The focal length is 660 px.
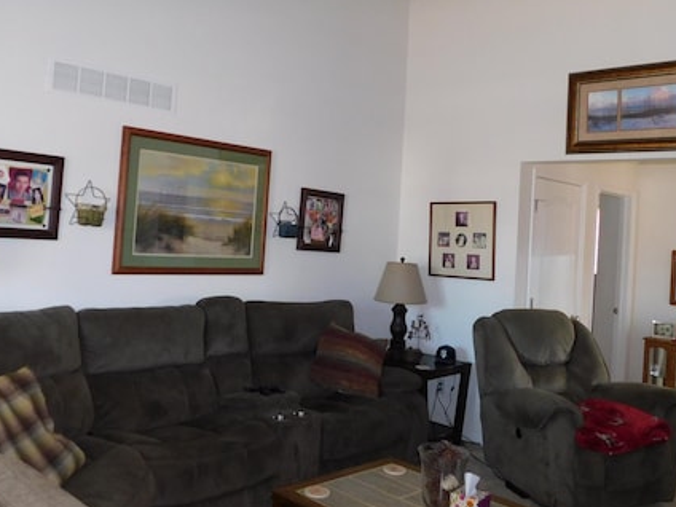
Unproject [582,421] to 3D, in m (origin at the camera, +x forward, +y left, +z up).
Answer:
(3.65, -1.29, -0.89)

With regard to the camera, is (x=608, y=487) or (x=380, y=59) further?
(x=380, y=59)

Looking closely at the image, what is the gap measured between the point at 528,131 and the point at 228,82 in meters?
2.11

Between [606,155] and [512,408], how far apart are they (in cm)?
176

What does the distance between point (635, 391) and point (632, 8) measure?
7.83 feet

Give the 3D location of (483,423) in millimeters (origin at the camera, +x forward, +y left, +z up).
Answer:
(4163, -884, -1027)

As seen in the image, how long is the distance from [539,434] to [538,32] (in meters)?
2.71

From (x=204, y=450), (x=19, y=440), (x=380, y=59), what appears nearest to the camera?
(x=19, y=440)

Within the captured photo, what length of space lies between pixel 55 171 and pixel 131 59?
78 centimetres

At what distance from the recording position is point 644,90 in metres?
4.18

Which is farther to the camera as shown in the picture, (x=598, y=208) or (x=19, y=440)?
(x=598, y=208)

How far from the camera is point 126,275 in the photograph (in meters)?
3.73

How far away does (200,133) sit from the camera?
399 centimetres

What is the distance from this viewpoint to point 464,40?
4999 mm

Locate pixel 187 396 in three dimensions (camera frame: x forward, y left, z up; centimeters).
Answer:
(338, 76, -72)

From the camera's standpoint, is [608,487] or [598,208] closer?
[608,487]

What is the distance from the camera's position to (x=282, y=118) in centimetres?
447

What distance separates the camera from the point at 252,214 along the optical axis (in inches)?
169

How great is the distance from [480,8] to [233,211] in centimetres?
243

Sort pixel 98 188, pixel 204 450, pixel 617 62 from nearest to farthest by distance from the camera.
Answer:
pixel 204 450 → pixel 98 188 → pixel 617 62

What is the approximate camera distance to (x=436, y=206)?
16.9 ft

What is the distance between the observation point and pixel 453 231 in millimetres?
5032

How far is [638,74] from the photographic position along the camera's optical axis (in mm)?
4196
